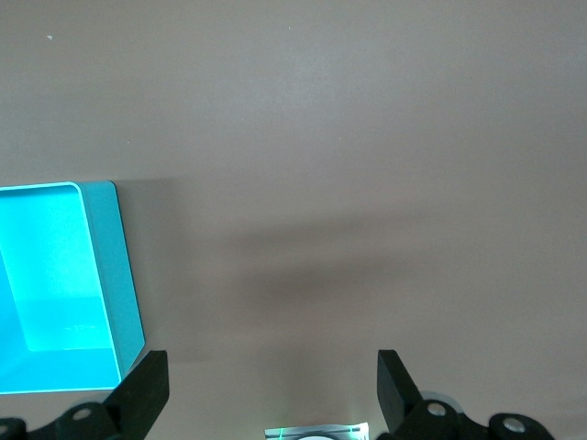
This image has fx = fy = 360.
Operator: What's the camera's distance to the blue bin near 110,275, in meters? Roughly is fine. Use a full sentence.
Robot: From where the picture was taken, the blue bin near 110,275 is about 0.53 m away.
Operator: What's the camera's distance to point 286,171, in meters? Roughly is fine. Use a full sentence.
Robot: From where the picture was taken, point 286,171 is about 0.55 m away.
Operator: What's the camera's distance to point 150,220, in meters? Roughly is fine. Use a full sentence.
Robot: From where the picture was taken, point 150,220 is about 0.58 m away.
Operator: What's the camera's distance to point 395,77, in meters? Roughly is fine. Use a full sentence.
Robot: From where the picture was taken, point 395,77 is about 0.51 m away.
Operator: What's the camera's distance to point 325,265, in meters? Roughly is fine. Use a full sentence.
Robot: From where the picture was taken, point 325,265 is about 0.59 m away.
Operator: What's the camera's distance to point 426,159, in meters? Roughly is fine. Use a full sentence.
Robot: From where the picture was taken, point 426,159 is about 0.54 m away.
